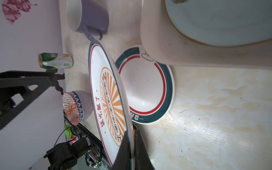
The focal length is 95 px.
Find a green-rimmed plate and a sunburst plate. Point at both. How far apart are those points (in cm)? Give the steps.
Green-rimmed plate: pixel (147, 88), depth: about 23.9 cm
Sunburst plate: pixel (108, 95), depth: about 15.7 cm
Difference across the image: about 7.5 cm
Depth difference = 23.9 - 15.7 = 8.2 cm
Straight-line distance = sqrt(difference across the image^2 + depth difference^2) = sqrt(7.5^2 + 8.2^2) = 11.1 cm
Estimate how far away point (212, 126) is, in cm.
16.9
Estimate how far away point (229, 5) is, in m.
0.139
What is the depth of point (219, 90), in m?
0.158
